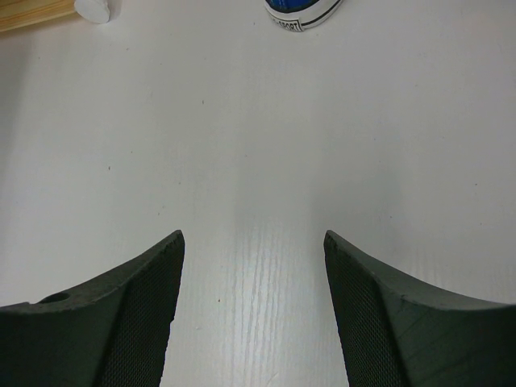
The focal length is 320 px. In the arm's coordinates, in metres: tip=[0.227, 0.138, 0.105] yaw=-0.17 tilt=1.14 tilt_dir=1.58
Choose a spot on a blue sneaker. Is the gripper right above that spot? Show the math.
Blue sneaker: at (294, 15)
Where the gripper would land: (299, 250)
Gap right in the picture ≈ 0.008 m
Gap up in the picture ≈ 0.188 m
Picture right, in the arm's axes = (cos(yaw), sin(yaw)) = (cos(-0.17), sin(-0.17)) = (0.986, -0.169)
Picture up, in the arm's axes = (-sin(yaw), cos(yaw)) = (0.169, 0.986)
Move = gap right · picture right + gap up · picture up = 0.008 · (0.986, -0.169) + 0.188 · (0.169, 0.986) = (0.040, 0.184) m
Goal = tip + move = (0.227, 0.138) + (0.040, 0.184) = (0.267, 0.322) m
Length of the move = √(0.040² + 0.184²) = 0.188 m
Lined up (within 0.02 m)? 0.188 ≥ 0.02, so no
